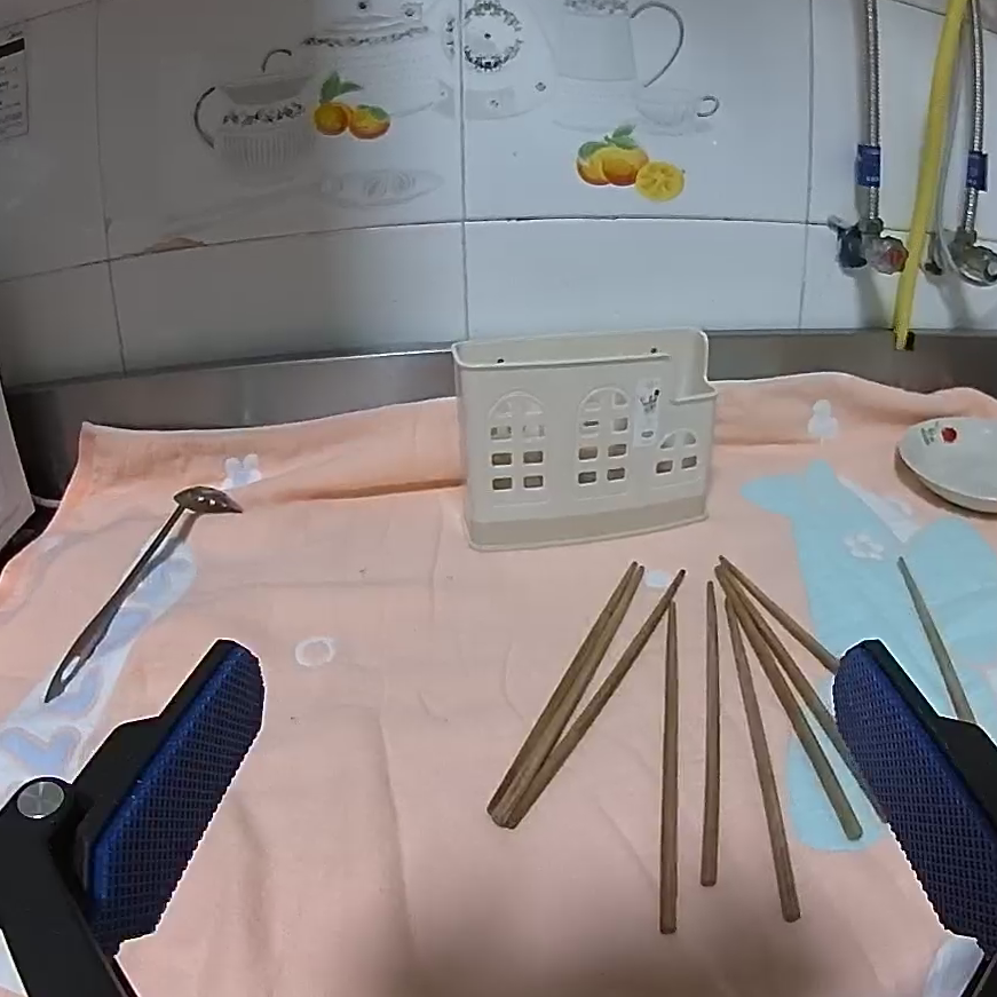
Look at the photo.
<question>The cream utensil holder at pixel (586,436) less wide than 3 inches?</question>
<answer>No.</answer>
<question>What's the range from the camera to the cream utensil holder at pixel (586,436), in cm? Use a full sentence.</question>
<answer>The cream utensil holder at pixel (586,436) has a depth from the camera of 49.5 centimeters.</answer>
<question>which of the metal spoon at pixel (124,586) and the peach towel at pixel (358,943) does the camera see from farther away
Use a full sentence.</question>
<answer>When the metal spoon at pixel (124,586) and the peach towel at pixel (358,943) are compared by camera distance, the farther is the metal spoon.</answer>
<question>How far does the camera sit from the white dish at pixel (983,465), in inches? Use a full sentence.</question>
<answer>Relative to the camera, the white dish at pixel (983,465) sits at a depth of 24.0 inches.</answer>
